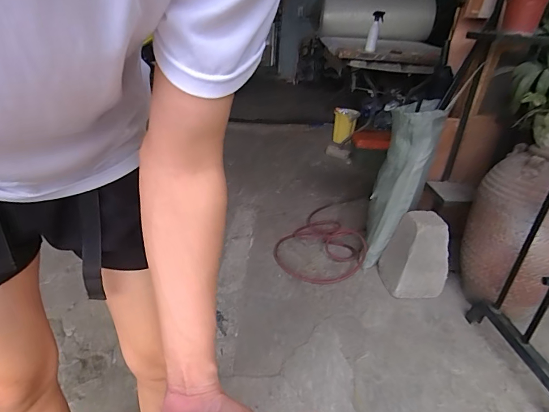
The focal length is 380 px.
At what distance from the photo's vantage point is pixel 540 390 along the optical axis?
1123mm

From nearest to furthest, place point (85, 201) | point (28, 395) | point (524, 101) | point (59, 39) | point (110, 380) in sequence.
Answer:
1. point (59, 39)
2. point (85, 201)
3. point (28, 395)
4. point (110, 380)
5. point (524, 101)

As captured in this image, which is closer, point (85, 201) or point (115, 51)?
point (115, 51)

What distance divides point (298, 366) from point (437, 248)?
66.2cm

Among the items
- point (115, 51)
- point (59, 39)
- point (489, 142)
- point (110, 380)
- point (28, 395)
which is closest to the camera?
point (59, 39)

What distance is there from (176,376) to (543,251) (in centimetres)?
122.7

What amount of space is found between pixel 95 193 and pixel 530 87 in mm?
1384

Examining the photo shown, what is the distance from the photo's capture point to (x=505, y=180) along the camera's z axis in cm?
124.1

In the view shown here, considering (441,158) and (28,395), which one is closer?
(28,395)

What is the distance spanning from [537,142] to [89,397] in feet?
5.024

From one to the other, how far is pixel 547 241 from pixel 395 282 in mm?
497

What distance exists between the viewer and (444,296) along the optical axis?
1472mm

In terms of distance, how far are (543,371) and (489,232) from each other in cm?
43.4

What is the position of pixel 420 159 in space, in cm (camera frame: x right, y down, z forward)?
(52.0, -16.5, 135.6)

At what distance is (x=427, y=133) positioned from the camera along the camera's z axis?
4.424ft

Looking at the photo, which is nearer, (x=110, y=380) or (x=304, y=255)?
(x=110, y=380)

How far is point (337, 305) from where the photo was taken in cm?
139.7

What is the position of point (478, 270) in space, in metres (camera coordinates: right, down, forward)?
(0.728, 0.231, 1.357)

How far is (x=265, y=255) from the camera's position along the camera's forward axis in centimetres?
162.9

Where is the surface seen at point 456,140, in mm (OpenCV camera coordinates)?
(770, -276, 1618)

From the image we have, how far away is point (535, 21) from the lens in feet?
4.171

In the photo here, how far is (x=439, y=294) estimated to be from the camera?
142.8 cm

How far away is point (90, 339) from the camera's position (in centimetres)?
119.7
